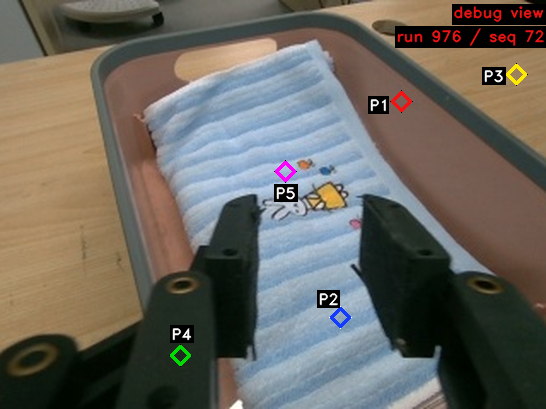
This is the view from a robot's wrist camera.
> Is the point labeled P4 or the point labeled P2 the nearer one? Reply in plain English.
Looking at the point labeled P4 and the point labeled P2, the camera sits closer to the point labeled P4.
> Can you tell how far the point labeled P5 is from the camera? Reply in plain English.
The point labeled P5 lies at roughly 10.7 inches from the camera.
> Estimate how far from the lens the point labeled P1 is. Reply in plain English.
Relative to the camera, the point labeled P1 sits at a depth of 10.0 inches.
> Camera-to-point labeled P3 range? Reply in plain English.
From where the picture was taken, the point labeled P3 is about 16.2 inches away.
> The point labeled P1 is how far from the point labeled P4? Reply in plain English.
The actual distance between the point labeled P4 and the point labeled P1 is close to 9.6 inches.
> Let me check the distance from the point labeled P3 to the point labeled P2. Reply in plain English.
The real-world distance between the point labeled P3 and the point labeled P2 is approximately 14.8 inches.
